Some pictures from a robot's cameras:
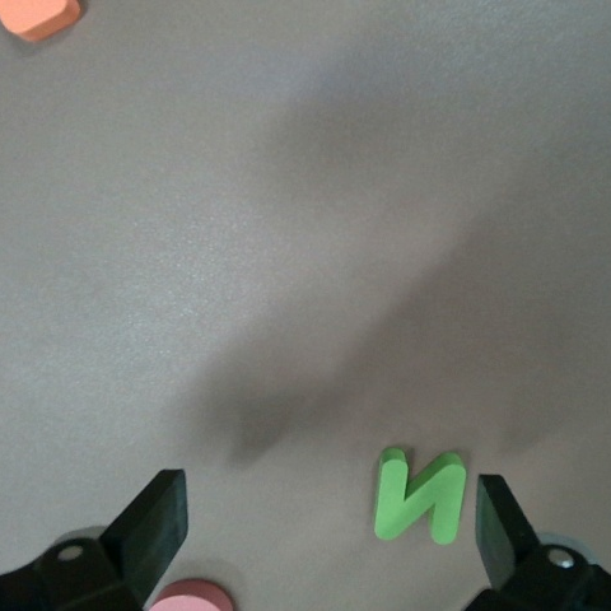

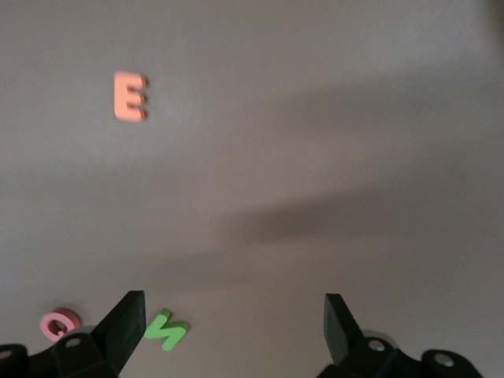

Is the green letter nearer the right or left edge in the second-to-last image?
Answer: right
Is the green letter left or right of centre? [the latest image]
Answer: left
